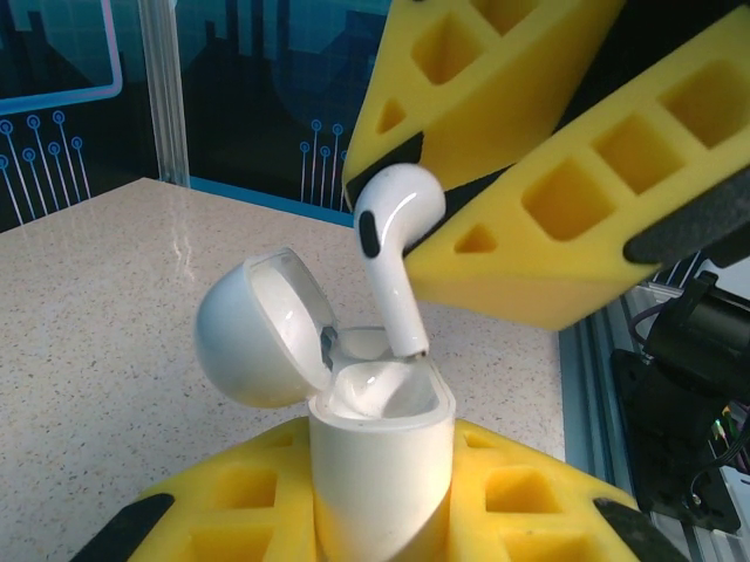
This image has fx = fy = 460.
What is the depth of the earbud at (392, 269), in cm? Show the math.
Real size ≈ 2.7 cm
Edge pixels: (385, 331), (405, 164)
Size in pixels = sqrt((405 - 385)^2 + (331 - 164)^2) = 168 px
Distance from the camera = focal length * real size / size in pixels = 460 * 2.7 / 168 = 7.4 cm
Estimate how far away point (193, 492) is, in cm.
6.1
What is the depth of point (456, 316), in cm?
54.1
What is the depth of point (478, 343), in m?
0.502
